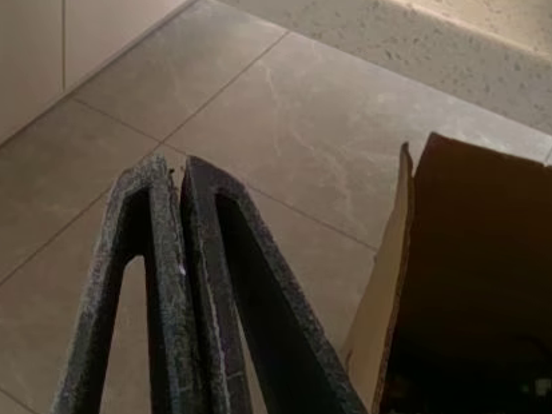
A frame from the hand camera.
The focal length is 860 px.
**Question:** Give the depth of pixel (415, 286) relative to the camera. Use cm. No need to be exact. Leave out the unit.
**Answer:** 124

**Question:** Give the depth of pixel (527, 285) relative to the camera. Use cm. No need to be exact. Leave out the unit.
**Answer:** 121

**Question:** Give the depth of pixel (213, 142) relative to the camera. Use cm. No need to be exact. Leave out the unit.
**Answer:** 161

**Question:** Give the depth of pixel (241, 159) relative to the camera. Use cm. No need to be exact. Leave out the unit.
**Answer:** 160

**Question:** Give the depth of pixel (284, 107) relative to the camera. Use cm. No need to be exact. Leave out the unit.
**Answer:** 171

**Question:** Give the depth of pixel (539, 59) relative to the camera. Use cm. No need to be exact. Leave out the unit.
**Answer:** 45

